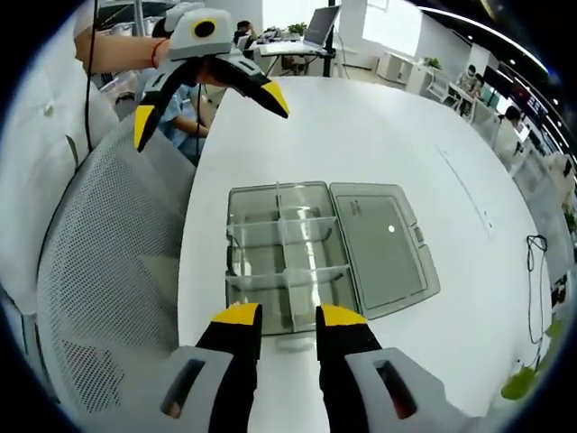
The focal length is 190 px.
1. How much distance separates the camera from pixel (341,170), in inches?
11.6 inches.
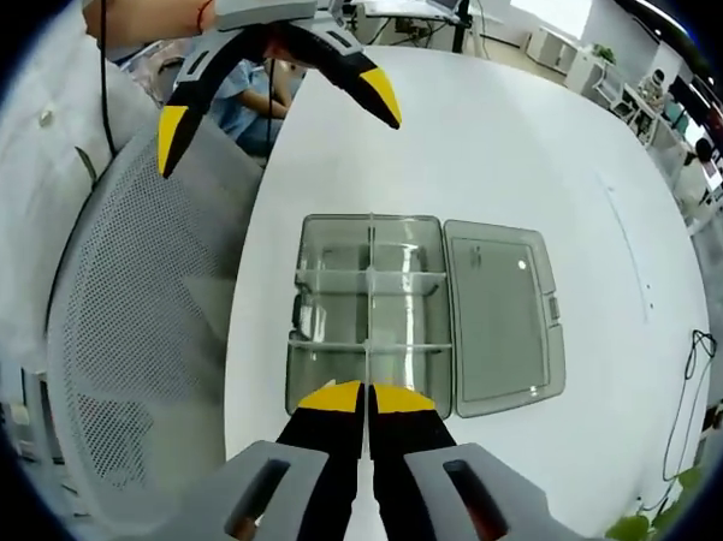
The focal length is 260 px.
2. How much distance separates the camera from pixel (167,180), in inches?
7.4 inches.
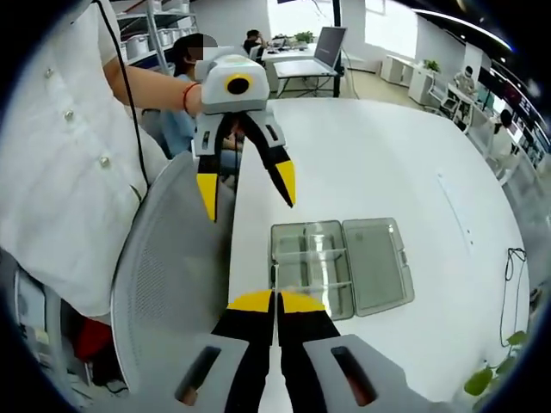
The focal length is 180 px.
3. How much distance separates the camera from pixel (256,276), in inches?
11.5 inches.
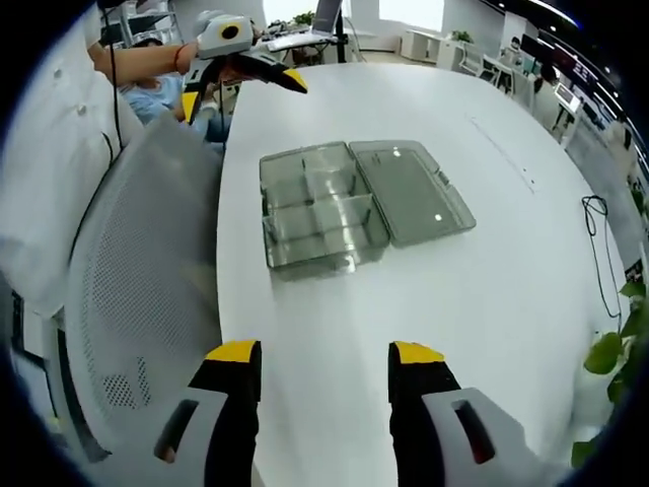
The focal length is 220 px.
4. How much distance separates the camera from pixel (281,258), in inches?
9.2 inches.
